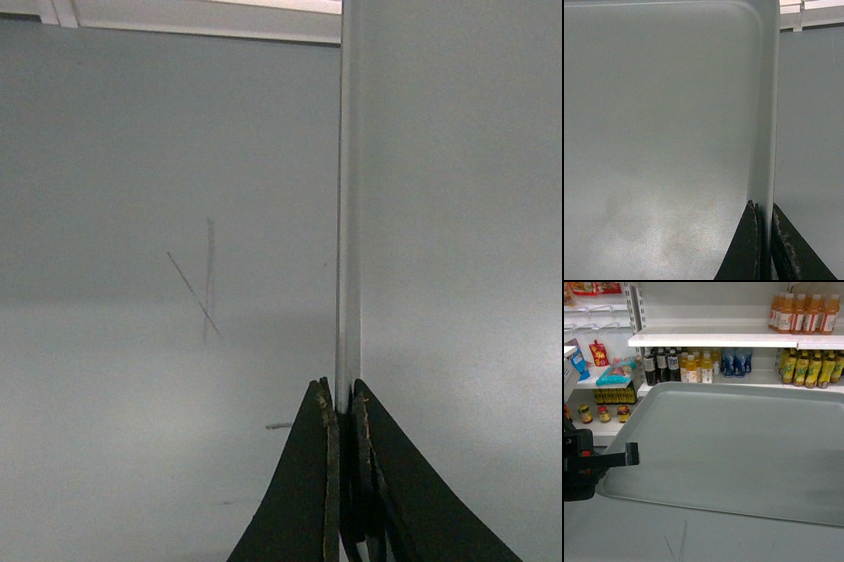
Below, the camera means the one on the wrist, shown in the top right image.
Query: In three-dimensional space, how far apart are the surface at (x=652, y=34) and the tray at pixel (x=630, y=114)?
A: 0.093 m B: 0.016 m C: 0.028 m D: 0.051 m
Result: D
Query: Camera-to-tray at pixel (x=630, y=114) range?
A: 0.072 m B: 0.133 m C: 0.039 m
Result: B
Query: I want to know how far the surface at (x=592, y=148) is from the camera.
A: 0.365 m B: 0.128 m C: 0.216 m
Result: B
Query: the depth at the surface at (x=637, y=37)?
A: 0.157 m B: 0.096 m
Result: A
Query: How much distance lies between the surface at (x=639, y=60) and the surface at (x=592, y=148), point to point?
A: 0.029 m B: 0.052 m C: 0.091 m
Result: B
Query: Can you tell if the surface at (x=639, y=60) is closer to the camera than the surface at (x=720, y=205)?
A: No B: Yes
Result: A
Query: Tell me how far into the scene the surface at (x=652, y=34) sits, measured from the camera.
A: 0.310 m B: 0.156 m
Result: B
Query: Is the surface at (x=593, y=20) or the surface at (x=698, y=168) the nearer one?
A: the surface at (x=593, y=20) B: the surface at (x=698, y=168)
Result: B
